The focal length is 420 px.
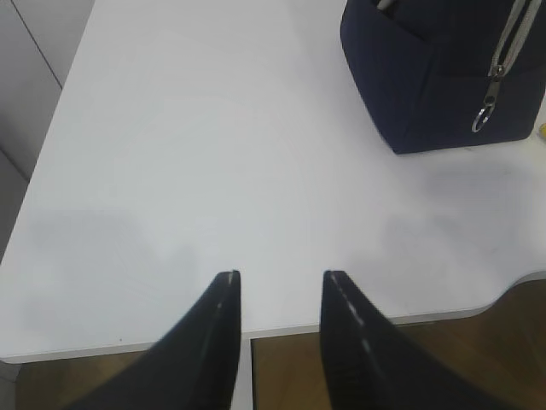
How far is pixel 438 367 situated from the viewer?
73 millimetres

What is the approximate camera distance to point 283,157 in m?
0.44

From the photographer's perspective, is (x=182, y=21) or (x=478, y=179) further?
(x=182, y=21)

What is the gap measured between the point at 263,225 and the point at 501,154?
24.6cm

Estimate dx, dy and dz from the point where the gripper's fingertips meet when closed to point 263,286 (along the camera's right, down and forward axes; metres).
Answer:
(-0.011, 0.045, 0.234)

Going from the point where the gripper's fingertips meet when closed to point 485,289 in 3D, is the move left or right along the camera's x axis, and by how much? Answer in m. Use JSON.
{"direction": "right", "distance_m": 0.168}

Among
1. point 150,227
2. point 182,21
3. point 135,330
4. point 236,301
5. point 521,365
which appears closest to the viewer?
point 236,301

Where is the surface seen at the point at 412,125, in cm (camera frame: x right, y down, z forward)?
(12.9, -6.0, 38.9)

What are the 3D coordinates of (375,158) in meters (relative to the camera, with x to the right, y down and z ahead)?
(0.105, -0.033, 0.429)

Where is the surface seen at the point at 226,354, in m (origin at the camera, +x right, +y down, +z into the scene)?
(-0.010, 0.037, 0.095)

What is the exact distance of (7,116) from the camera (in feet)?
2.61

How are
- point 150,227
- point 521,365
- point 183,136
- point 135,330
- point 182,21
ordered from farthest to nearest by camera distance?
point 521,365 → point 182,21 → point 183,136 → point 150,227 → point 135,330

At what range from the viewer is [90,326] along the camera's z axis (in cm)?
34.3

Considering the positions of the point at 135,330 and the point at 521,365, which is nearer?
the point at 135,330

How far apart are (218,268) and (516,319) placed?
3.380 feet

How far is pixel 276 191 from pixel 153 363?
34.2 cm

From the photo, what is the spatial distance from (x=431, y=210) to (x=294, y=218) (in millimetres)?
125

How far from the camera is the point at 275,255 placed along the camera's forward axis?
0.37m

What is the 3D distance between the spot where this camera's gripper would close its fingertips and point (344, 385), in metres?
0.03

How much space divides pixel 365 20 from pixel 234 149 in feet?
0.61

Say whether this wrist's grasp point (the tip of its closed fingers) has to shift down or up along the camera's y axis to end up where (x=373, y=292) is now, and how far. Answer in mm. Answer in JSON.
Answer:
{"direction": "down", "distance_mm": 48}

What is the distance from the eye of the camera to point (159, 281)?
36.3 cm

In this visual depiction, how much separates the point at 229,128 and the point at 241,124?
15 millimetres

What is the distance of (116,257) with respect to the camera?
1.248 ft

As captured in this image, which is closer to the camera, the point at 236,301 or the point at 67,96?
the point at 236,301

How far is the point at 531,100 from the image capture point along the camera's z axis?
381mm

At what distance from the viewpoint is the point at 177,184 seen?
0.43 metres
